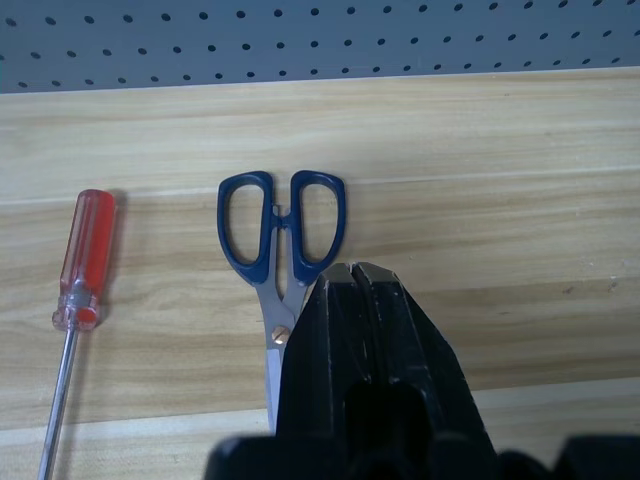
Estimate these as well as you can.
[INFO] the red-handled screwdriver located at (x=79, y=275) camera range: 22 cm
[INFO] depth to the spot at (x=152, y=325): 23 cm
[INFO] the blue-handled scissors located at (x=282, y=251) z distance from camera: 24 cm
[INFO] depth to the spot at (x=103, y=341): 22 cm
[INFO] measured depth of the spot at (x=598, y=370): 21 cm
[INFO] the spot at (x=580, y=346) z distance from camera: 22 cm
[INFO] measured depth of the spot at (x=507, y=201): 26 cm
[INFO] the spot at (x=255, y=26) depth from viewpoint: 28 cm
